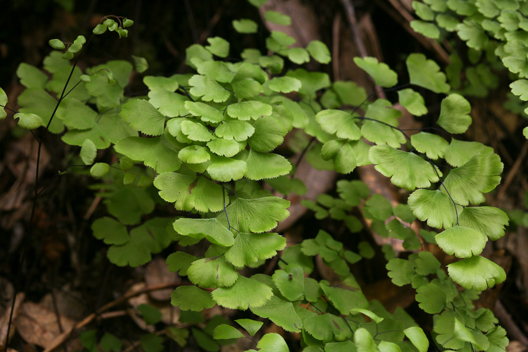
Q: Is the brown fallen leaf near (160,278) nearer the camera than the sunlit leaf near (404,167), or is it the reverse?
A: the sunlit leaf
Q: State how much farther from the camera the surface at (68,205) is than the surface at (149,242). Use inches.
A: 2.5 inches
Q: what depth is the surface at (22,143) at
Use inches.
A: 8.2 inches
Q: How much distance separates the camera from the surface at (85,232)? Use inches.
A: 7.7 inches
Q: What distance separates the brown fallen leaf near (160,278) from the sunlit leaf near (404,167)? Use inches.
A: 4.5 inches
